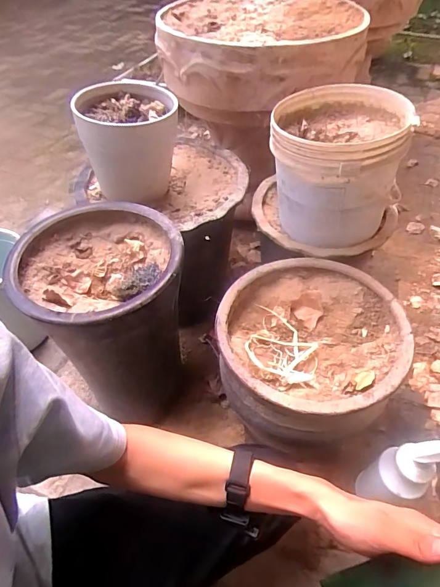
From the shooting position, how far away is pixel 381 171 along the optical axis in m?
0.66

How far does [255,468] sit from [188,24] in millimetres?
1172

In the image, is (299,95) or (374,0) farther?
(374,0)

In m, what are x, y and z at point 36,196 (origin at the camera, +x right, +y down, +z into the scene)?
(-0.730, -0.385, 1.527)

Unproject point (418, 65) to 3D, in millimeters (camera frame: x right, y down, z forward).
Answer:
(1197, -1372, 2318)

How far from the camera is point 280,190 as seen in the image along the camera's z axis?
79.3 centimetres

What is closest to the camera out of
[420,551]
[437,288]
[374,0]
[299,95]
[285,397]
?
[420,551]

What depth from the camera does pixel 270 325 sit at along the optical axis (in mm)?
747

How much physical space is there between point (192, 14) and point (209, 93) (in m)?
0.38

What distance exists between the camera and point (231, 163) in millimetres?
948

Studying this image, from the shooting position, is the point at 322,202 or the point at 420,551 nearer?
the point at 420,551

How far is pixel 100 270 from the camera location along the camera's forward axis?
2.227 ft

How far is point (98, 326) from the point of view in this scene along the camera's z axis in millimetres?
548

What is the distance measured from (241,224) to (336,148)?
70.3 cm

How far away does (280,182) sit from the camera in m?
0.77

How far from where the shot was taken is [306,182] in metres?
0.70

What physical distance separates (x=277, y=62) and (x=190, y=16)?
425mm

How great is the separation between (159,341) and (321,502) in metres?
0.37

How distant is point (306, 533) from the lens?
76.5 centimetres

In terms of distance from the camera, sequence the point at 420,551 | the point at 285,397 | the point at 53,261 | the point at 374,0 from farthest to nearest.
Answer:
the point at 374,0, the point at 53,261, the point at 285,397, the point at 420,551

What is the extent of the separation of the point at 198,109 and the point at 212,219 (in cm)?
42.2

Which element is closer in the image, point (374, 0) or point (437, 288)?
point (437, 288)

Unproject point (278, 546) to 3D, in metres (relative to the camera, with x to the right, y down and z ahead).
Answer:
(0.113, 0.486, 0.738)
